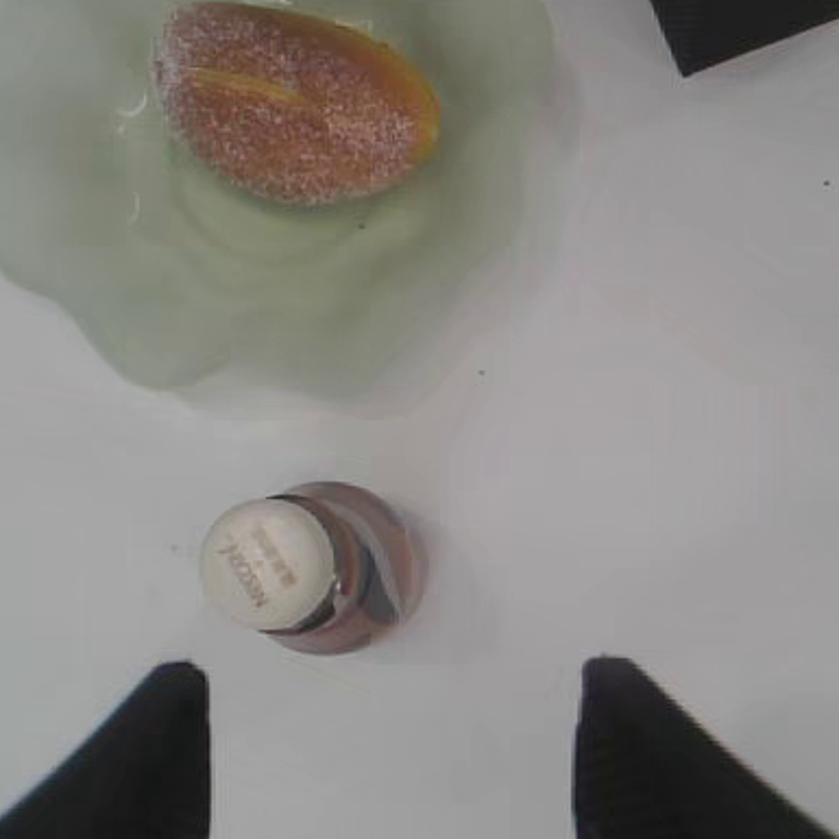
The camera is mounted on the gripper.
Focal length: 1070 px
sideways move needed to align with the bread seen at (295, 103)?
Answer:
3.1 cm left.
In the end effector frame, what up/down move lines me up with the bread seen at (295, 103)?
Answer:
5.2 cm up.
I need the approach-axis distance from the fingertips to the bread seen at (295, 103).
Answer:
30.0 cm.
